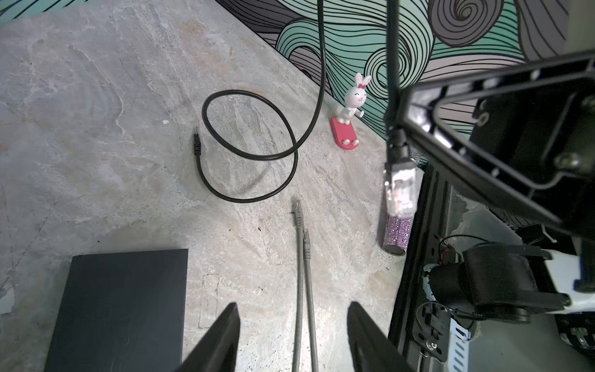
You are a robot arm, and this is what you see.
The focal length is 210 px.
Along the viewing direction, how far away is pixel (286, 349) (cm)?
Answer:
25.9 cm or so.
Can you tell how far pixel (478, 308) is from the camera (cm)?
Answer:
Approximately 27.2 cm.
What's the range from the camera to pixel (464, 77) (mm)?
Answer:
About 84 mm from the camera.
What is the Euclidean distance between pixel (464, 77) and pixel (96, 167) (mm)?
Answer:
Approximately 369 mm.
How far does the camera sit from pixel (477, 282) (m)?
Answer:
0.272 m, roughly.
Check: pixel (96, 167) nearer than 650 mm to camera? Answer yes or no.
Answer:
yes
